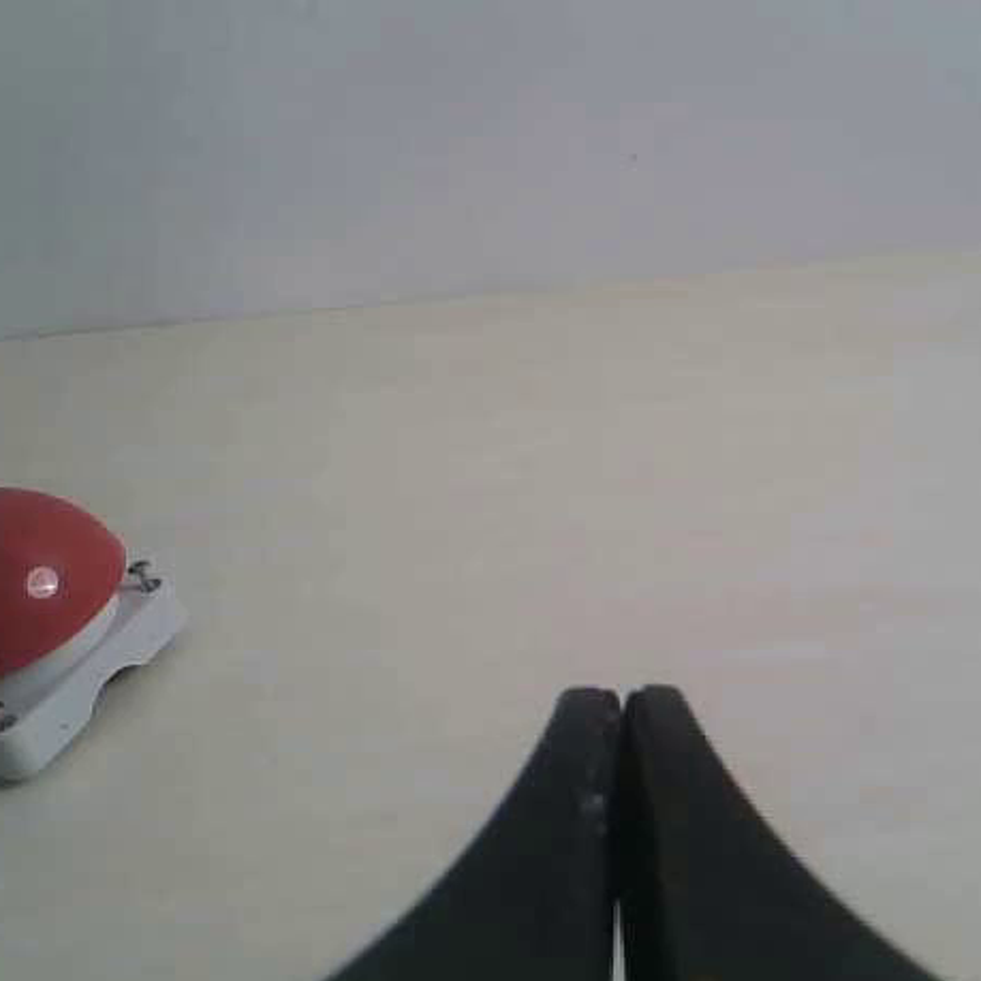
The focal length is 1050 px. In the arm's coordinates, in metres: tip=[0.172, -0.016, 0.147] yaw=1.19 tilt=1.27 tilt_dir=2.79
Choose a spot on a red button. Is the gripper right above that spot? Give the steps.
Red button: pixel (11, 565)
Going straight down, the gripper lands: below the image
Error right in the image: about -0.202 m
Error up in the image: about 0.180 m
Image right, in the arm's axes = (cos(yaw), sin(yaw)) = (cos(1.19), sin(1.19)) = (0.372, 0.928)
Image up, in the arm's axes = (-sin(yaw), cos(yaw)) = (-0.928, 0.372)
Move = error right * image right + error up * image up = -0.202 * (0.372, 0.928) + 0.180 * (-0.928, 0.372) = (-0.242, -0.120) m
Target = tip + move = (0.172, -0.016) + (-0.242, -0.120) = (-0.070, -0.136) m
Length of the move = sqrt((-0.242)^2 + (-0.120)^2) = 0.270 m
Lined up (within 0.02 m)? 0.270 >= 0.02, so no
